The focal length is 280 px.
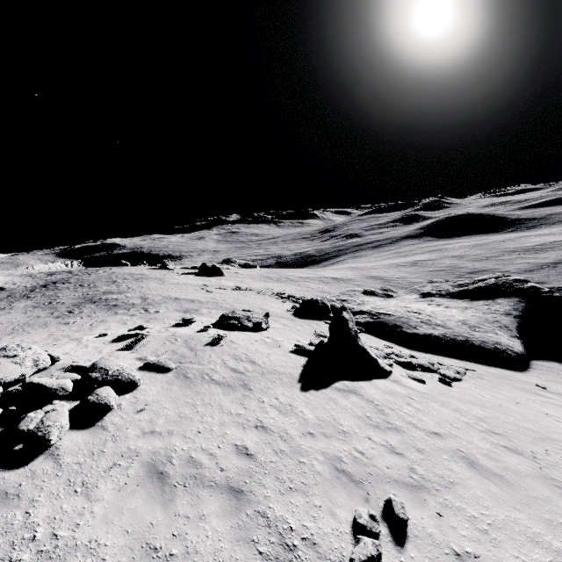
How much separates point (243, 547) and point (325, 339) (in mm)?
13172

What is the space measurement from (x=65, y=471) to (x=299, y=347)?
1005 cm

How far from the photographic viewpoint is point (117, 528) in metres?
4.91

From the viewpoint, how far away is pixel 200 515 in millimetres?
5395

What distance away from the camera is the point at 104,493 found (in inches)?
216

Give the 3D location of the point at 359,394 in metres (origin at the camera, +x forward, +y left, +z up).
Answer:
(10.82, -3.03, -4.38)

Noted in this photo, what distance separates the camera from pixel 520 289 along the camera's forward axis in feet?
103

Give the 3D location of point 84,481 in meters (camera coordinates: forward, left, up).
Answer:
(5.67, 3.96, -4.05)

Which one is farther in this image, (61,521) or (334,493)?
(334,493)

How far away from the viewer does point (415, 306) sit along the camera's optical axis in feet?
98.6

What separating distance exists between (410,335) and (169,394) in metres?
20.1

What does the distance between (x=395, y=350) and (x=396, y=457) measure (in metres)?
13.0

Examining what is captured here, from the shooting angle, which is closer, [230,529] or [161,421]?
[230,529]

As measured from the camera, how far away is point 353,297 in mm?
39438

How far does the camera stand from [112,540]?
4723mm

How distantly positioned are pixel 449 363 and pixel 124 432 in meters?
19.6

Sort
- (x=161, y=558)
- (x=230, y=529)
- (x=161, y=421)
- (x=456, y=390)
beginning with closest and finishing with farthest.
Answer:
(x=161, y=558), (x=230, y=529), (x=161, y=421), (x=456, y=390)

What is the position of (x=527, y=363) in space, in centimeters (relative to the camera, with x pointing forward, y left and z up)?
(2100, -1841, -620)

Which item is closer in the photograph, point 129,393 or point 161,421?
point 161,421

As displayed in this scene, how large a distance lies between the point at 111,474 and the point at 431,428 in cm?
930

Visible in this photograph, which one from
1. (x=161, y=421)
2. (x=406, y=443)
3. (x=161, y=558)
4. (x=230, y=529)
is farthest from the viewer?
(x=406, y=443)

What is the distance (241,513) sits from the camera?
18.3ft

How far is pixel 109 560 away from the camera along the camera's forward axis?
14.6 ft
